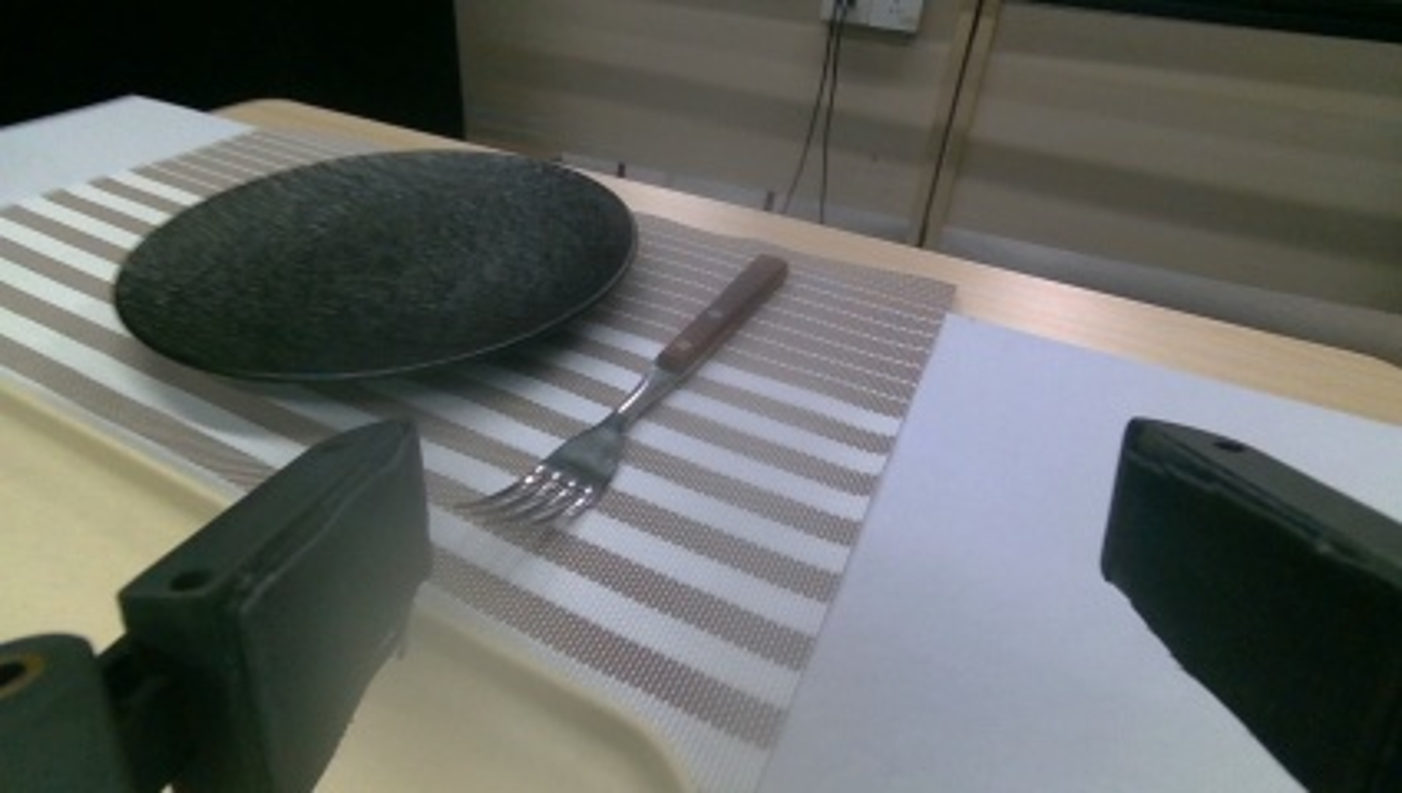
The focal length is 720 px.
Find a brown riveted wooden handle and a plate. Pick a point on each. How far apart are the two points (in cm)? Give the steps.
Brown riveted wooden handle: pixel (755, 282), depth ≈ 31.9 cm
Plate: pixel (371, 265), depth ≈ 31.9 cm
Offset in the image plane ≈ 17.1 cm
Depth offset = 31.9 - 31.9 = 0.0 cm
Straight-line distance = √(offset in the image plane² + depth offset²) = √(17.1² + 0.0²) = 17.1 cm
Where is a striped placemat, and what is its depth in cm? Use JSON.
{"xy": [662, 603], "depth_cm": 19.5}
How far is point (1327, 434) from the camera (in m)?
0.265
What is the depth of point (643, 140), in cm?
151.5
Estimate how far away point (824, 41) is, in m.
1.298
